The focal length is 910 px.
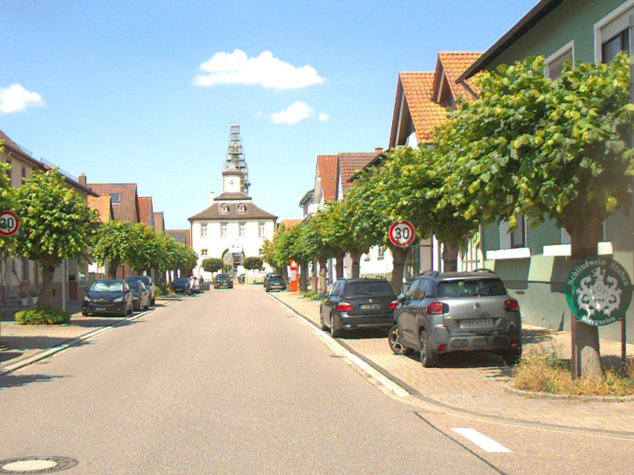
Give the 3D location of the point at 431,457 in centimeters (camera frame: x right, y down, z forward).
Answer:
(99, 182, 792)

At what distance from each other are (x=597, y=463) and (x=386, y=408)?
368 cm

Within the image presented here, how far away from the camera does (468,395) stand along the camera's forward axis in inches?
493

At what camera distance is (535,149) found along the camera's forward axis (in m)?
12.3

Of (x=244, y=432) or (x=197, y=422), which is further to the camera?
(x=197, y=422)

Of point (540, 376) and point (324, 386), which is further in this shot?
point (324, 386)

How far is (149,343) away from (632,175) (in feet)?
46.5

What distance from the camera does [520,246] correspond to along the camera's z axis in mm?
27507

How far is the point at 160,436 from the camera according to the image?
8664 millimetres

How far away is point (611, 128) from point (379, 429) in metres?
4.67

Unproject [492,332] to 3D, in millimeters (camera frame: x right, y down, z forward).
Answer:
(2983, 1548, 15792)

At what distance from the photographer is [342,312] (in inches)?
913

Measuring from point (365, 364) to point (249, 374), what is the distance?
9.71ft

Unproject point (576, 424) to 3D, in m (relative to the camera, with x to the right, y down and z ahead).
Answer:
(2.86, 1.98, 10.25)

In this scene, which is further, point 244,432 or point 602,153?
point 602,153

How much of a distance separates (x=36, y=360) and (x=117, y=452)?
11.6 m

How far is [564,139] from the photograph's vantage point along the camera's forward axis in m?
11.7

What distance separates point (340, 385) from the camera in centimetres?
1389

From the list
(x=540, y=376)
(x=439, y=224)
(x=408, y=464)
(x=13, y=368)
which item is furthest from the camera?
(x=439, y=224)

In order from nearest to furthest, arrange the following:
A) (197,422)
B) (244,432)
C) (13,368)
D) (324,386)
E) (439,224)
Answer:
(244,432)
(197,422)
(324,386)
(13,368)
(439,224)

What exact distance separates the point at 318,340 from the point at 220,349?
3778mm

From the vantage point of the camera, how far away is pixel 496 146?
12.6m

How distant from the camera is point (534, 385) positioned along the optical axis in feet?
41.2
